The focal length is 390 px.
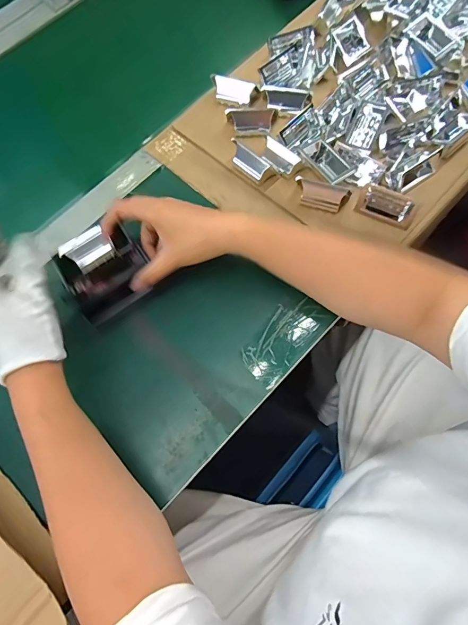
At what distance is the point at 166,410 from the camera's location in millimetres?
409

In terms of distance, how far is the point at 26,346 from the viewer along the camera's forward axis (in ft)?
1.066

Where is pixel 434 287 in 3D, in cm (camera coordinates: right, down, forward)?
(18.7, -2.3, 36.0)

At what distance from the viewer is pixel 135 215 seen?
1.284 feet

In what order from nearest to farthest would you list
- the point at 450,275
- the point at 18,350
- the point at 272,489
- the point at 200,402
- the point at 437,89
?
the point at 18,350 < the point at 450,275 < the point at 200,402 < the point at 437,89 < the point at 272,489

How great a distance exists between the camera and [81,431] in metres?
0.341

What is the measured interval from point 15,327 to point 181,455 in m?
0.196

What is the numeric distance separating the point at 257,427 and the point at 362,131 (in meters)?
0.673

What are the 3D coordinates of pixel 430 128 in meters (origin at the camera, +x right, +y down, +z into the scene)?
(0.242, -0.227, 0.477)

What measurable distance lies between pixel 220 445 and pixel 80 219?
325 mm

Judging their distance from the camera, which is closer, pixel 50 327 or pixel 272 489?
pixel 50 327

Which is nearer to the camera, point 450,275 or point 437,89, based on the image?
point 450,275

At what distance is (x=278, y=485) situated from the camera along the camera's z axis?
34.40 inches

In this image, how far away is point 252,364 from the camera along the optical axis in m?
0.413

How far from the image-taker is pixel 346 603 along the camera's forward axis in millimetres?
256

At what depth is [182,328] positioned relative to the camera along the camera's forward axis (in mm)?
426

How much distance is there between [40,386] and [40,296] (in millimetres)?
77

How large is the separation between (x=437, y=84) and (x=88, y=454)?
60.6 cm

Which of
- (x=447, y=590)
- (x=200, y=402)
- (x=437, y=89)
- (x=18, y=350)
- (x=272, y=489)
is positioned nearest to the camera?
(x=447, y=590)

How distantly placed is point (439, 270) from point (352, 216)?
131mm

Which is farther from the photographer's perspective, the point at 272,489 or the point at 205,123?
the point at 272,489

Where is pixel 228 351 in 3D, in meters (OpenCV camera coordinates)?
(-0.006, 0.042, 0.418)

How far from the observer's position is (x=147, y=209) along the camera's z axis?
39.0cm
